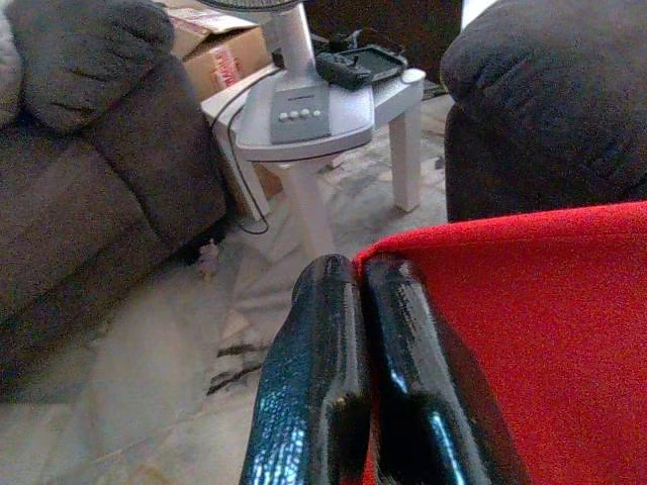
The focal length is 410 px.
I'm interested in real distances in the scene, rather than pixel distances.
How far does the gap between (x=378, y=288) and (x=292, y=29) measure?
656 mm

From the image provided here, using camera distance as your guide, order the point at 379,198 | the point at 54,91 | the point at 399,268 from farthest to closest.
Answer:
the point at 379,198 > the point at 54,91 > the point at 399,268

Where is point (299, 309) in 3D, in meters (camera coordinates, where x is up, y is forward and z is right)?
(-0.012, 0.072, -0.005)

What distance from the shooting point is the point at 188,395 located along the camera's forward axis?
78.7cm

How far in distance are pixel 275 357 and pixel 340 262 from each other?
2.6 centimetres

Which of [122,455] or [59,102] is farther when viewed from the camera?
[122,455]

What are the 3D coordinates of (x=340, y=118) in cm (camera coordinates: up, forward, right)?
(18.8, 62.3, 2.0)

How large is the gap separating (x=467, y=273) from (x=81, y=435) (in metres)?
0.911

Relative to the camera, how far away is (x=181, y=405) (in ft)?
2.557

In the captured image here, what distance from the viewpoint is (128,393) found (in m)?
0.805

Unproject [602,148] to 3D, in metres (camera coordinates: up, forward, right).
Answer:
(0.077, 0.331, 0.224)

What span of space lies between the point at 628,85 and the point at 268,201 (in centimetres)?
84.3

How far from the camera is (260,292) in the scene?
0.896m

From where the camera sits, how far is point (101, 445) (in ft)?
2.473

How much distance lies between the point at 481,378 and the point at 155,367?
884 mm

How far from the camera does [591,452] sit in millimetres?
103

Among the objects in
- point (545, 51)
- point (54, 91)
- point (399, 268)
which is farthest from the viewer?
point (54, 91)

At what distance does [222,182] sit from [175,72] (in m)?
0.291

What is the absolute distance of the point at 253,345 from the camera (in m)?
0.828

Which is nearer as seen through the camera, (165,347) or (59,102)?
(59,102)

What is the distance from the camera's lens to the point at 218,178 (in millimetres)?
899

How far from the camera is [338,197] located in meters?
1.043
